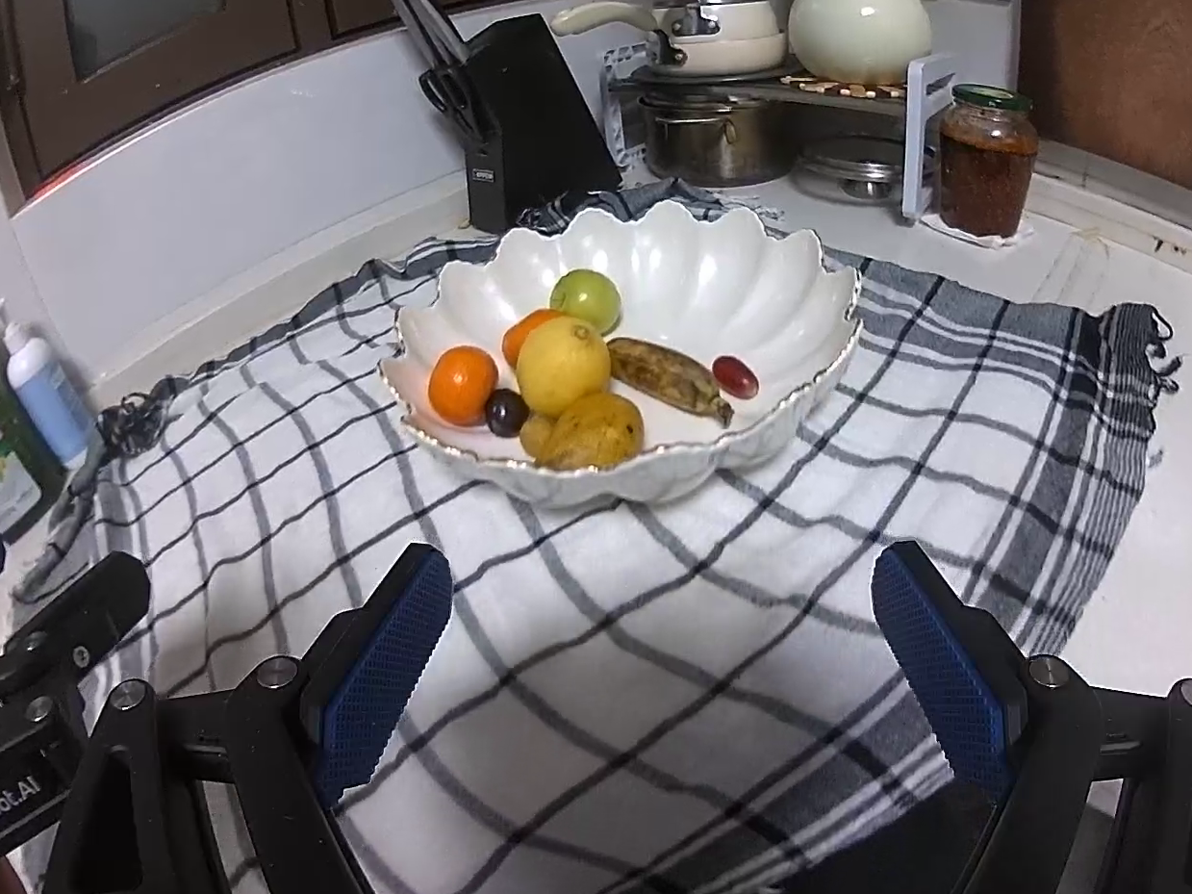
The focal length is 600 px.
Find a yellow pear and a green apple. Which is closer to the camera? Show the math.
Yellow pear: pixel (596, 431), depth ≈ 27.5 cm
Green apple: pixel (585, 296), depth ≈ 39.3 cm
Comparison: 27.5 < 39.3
Closer: yellow pear
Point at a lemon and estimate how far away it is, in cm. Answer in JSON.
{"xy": [563, 364], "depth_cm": 31.2}
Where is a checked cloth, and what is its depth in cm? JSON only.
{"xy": [652, 635], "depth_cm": 24.2}
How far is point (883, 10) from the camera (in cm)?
47.6
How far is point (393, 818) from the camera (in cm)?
17.4
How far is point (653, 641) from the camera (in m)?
0.239
